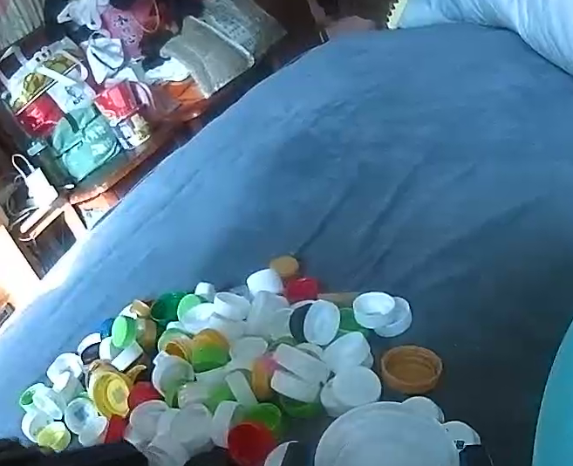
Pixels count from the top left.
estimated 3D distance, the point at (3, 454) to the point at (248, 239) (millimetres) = 405
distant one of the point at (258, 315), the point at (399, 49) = point at (399, 49)
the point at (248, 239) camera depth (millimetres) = 611
